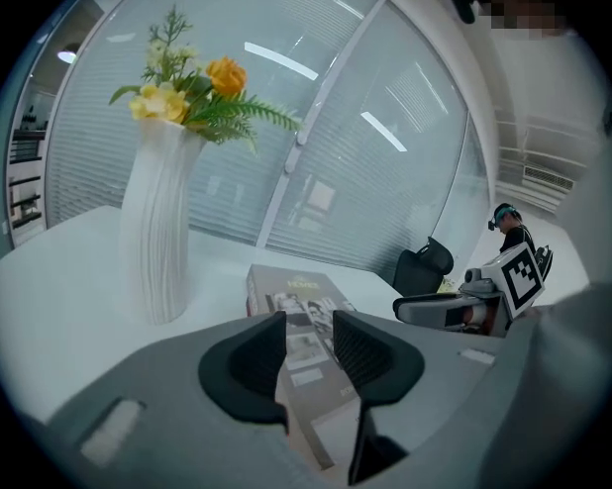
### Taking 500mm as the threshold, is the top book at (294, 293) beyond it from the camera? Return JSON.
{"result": false}

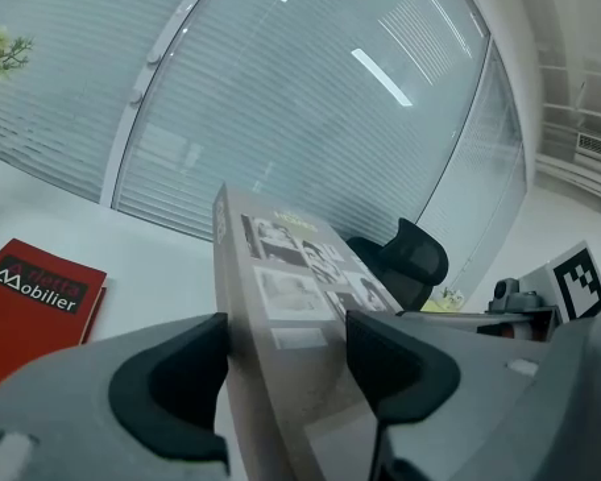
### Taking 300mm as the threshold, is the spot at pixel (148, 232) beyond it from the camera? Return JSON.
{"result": true}

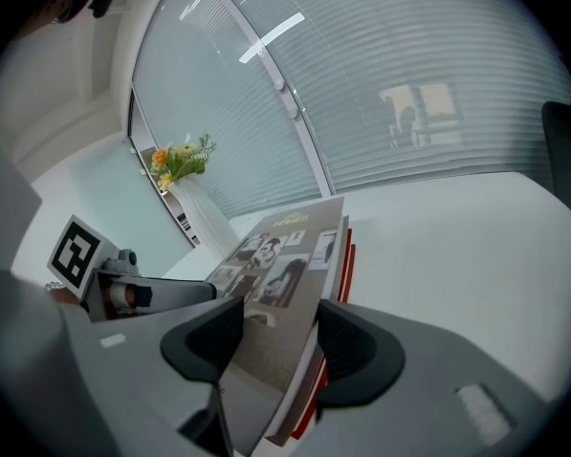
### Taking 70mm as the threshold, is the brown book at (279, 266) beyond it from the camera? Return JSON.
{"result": true}

